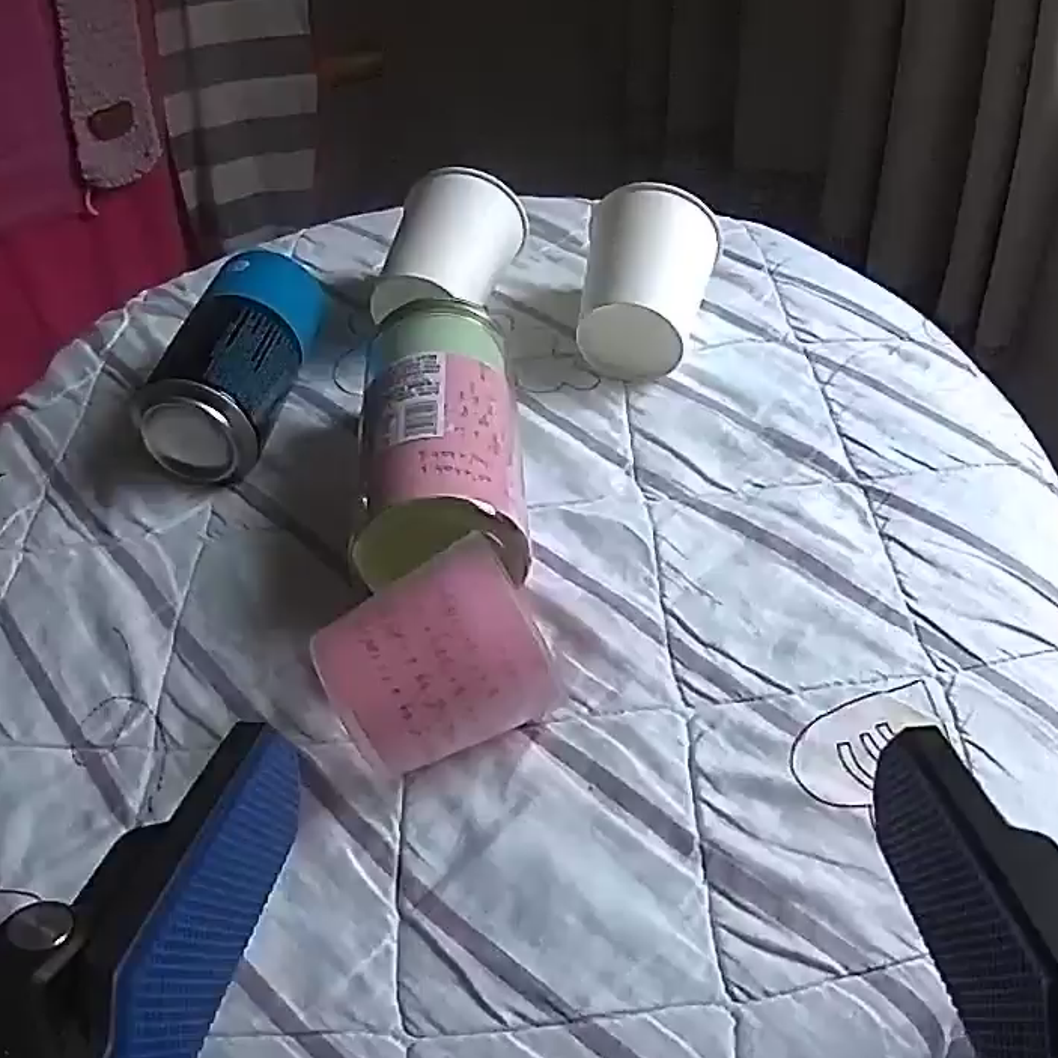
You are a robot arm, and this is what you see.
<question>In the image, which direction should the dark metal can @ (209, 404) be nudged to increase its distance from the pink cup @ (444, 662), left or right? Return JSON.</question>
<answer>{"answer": "left"}</answer>
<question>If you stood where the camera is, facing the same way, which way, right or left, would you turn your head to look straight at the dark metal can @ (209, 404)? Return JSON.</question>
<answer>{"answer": "left"}</answer>
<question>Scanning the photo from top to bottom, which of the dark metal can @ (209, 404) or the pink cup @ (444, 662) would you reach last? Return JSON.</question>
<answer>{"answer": "the pink cup"}</answer>
